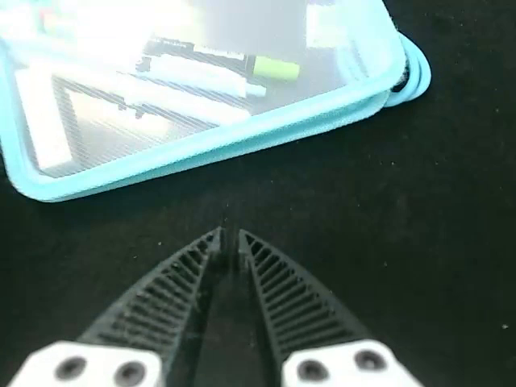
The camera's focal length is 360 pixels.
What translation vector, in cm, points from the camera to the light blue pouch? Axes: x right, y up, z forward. (-7.9, 4.9, 21.3)
